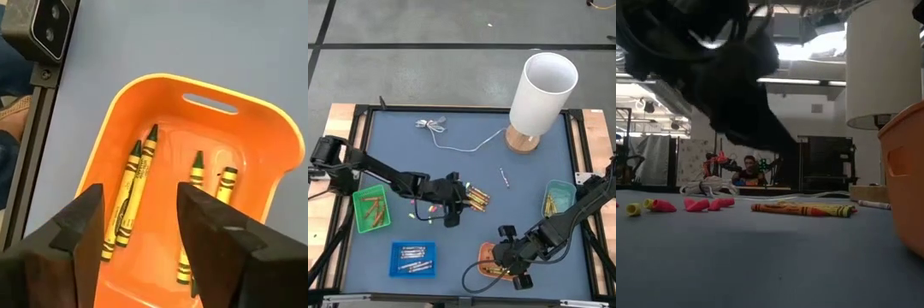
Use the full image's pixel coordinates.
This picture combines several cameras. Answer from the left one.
**Question:** Specify the displacement of the fingertips to the orange tray located at x=286, y=137, resolved along the gripper's left-right, up-down and forward-back axes. Use mm.
**Answer:** Shift 80 millimeters to the right, 12 millimeters up and 44 millimeters forward.

